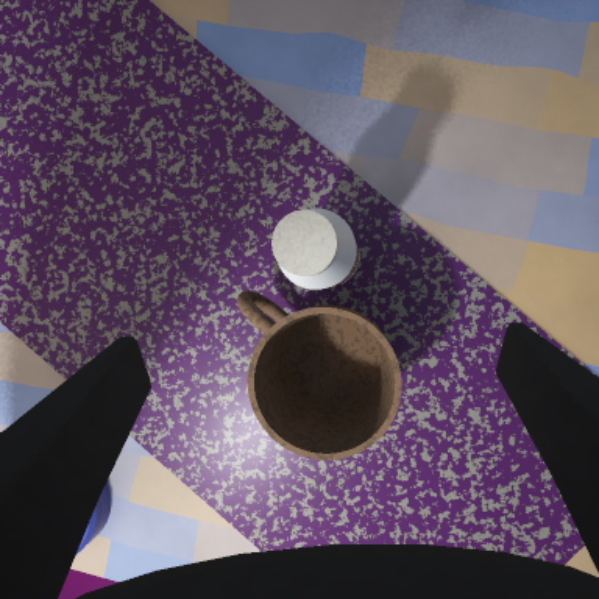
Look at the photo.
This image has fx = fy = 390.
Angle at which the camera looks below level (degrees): 79
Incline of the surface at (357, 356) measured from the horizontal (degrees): 0
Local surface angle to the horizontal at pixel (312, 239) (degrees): 0
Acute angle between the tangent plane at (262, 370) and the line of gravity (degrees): 3
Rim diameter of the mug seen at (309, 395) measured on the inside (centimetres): 8.4
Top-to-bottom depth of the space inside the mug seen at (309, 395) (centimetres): 7.2
